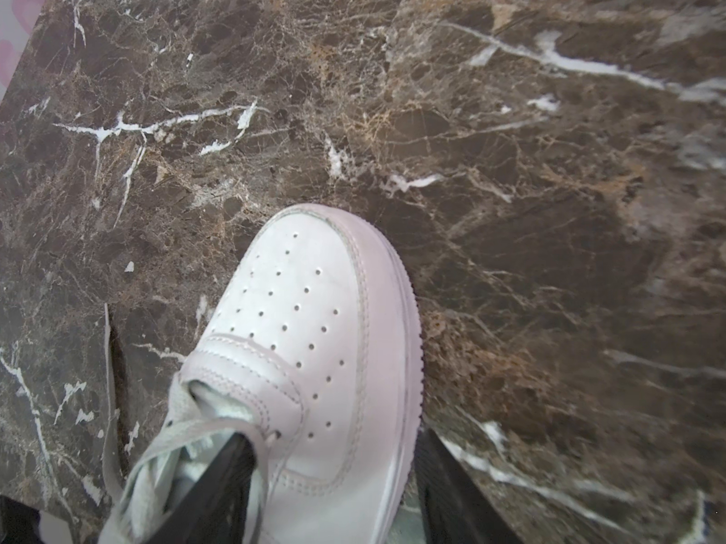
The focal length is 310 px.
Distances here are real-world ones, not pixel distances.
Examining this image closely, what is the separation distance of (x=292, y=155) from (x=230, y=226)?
0.202ft

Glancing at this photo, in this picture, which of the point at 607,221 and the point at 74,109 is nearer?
the point at 607,221

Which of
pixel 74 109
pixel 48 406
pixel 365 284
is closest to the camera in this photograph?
pixel 365 284

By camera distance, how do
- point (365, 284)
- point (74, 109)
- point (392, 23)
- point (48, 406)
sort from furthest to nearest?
point (74, 109) → point (48, 406) → point (392, 23) → point (365, 284)

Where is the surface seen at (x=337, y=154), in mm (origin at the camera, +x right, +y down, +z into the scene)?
(-17, -67, 186)

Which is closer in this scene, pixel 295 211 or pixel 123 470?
pixel 295 211

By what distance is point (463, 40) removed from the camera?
0.575 feet

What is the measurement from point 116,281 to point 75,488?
14.4 centimetres

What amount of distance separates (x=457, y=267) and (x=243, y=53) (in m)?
0.222

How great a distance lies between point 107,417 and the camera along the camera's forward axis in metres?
0.204

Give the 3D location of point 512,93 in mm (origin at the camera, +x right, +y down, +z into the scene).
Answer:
(74, -84, 162)

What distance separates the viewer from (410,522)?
13.9cm

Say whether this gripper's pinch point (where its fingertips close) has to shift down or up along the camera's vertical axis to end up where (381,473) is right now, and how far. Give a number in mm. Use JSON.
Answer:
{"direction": "down", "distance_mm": 21}

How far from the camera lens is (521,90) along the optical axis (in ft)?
0.528

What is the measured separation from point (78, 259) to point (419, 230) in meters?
0.294

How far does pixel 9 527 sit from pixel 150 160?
0.232 meters

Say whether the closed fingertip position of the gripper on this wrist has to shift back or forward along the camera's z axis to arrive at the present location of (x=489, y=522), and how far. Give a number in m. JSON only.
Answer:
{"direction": "back", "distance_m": 0.030}

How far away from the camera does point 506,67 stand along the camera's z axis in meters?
0.165

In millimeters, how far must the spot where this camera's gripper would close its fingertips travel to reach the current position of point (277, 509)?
36

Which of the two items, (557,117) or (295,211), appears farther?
(557,117)

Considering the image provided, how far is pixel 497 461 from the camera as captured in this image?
135 millimetres

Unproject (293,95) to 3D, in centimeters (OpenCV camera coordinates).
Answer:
(-4.8, -11.3, 20.5)

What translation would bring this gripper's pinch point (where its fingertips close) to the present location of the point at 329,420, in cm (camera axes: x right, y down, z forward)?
(-0.2, -0.2, 1.3)

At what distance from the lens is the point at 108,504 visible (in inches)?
7.49

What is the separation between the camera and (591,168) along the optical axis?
14.6 centimetres

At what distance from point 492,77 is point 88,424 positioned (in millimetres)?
342

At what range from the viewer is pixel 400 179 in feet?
0.561
